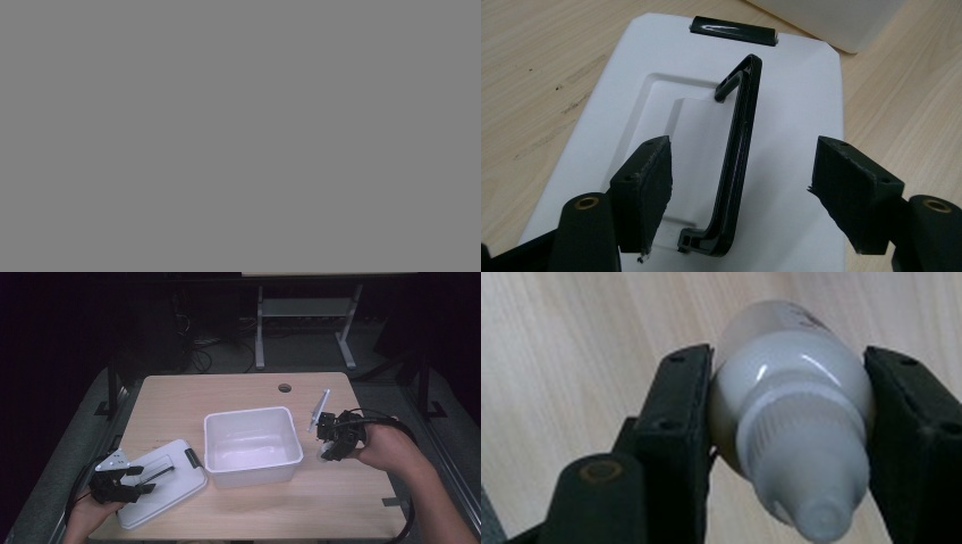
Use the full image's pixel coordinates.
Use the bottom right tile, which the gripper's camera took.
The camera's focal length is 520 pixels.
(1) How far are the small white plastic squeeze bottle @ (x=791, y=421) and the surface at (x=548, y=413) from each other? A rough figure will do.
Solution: About 22 cm apart.
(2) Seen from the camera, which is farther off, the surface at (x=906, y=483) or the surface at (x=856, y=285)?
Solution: Farther: the surface at (x=856, y=285)
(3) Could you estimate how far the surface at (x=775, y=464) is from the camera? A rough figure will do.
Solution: 8 cm from the camera.
